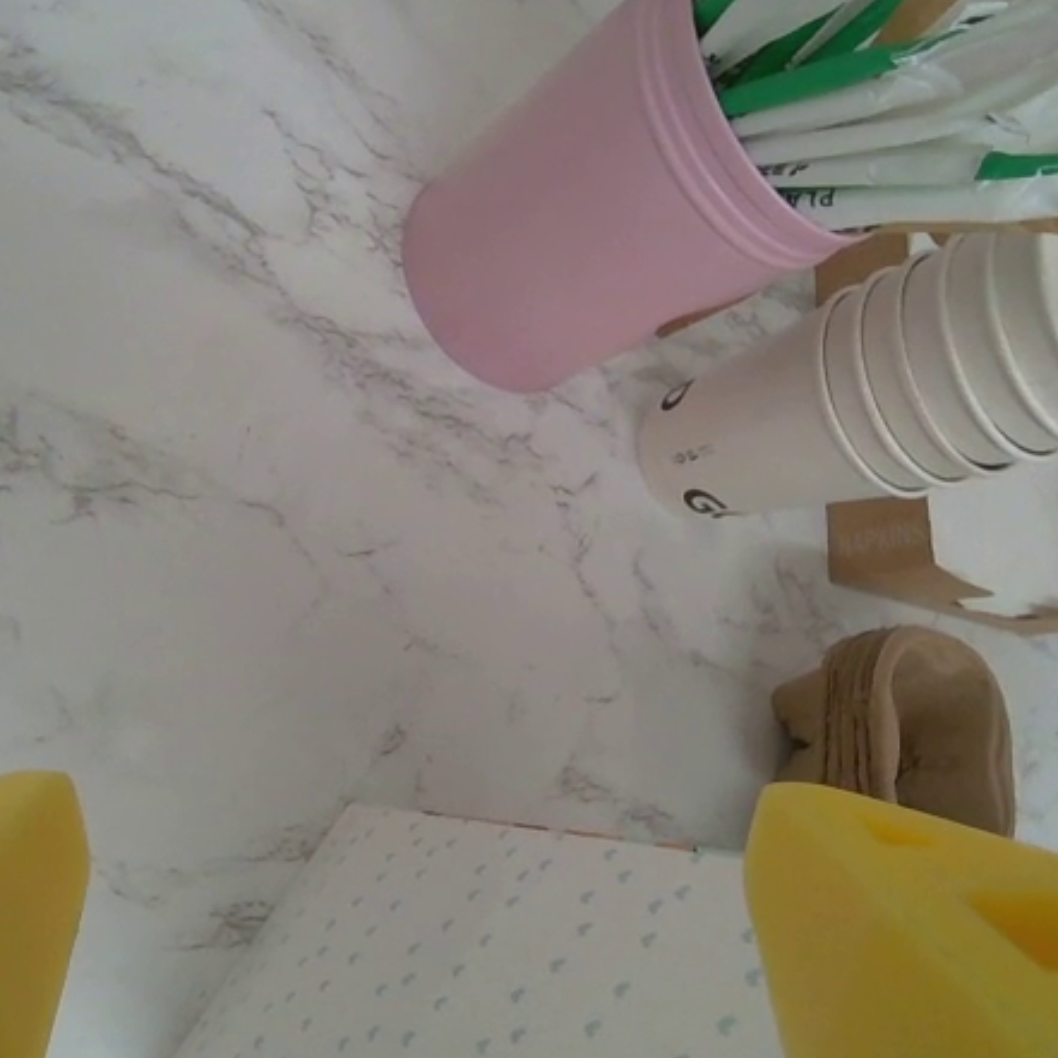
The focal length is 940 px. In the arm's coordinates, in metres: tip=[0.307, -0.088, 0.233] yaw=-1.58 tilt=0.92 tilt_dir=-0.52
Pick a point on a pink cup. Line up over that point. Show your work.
Pink cup: pixel (608, 214)
Spot straight below the gripper: (23, 792)
Error right in the image ≈ 0.143 m
Error up in the image ≈ 0.187 m
Image right, in the arm's axes = (cos(yaw), sin(yaw)) = (cos(-1.58), sin(-1.58)) = (-0.009, -1.000)
Image up, in the arm's axes = (-sin(yaw), cos(yaw)) = (1.000, -0.009)
Move = error right · image right + error up · image up = 0.143 · (-0.009, -1.000) + 0.187 · (1.000, -0.009) = (0.186, -0.145) m
Goal = tip + move = (0.307, -0.088) + (0.186, -0.145) = (0.493, -0.233) m
Distance to move = √(0.186² + (-0.145)²) = 0.236 m
Lined up before the move (within 0.02 m)? 0.236 ≥ 0.02, so no
